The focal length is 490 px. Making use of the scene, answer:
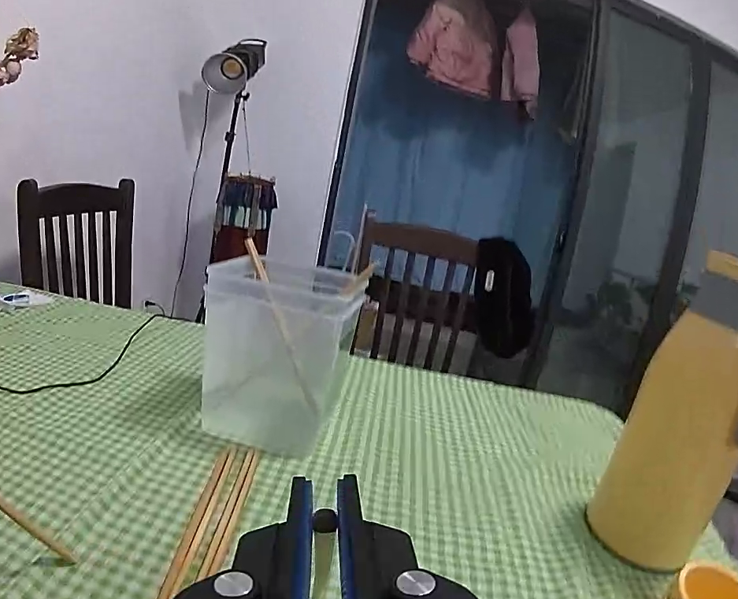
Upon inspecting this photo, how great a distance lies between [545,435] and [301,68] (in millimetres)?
1793

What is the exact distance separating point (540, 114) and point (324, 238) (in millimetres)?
1846

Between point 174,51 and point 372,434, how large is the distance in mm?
1636

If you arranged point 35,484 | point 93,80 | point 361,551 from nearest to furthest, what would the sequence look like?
point 361,551
point 35,484
point 93,80

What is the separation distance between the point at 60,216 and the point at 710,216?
271.6 centimetres

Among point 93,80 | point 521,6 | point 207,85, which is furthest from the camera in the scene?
point 521,6

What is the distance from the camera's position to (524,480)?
0.51 m

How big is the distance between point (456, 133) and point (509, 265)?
85.79 inches

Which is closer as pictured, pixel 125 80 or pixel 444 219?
pixel 125 80

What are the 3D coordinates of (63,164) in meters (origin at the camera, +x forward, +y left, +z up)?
(1.105, 0.816, 0.399)

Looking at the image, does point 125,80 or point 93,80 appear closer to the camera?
point 93,80

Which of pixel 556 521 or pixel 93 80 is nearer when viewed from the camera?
pixel 556 521

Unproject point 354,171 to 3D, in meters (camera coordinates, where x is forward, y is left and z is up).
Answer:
(3.242, 0.086, 0.872)

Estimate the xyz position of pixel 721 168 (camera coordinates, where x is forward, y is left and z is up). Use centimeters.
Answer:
(198.3, -184.6, 75.3)

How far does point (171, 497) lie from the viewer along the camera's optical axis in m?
0.36

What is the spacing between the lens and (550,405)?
774mm

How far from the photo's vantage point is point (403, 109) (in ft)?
10.21

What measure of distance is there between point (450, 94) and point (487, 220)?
0.90 metres

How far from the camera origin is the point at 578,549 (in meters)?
0.39

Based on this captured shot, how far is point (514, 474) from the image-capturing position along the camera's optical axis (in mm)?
519

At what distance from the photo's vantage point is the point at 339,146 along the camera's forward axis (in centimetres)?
206.2

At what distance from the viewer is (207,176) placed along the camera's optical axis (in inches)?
73.53

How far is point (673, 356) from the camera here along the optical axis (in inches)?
15.99
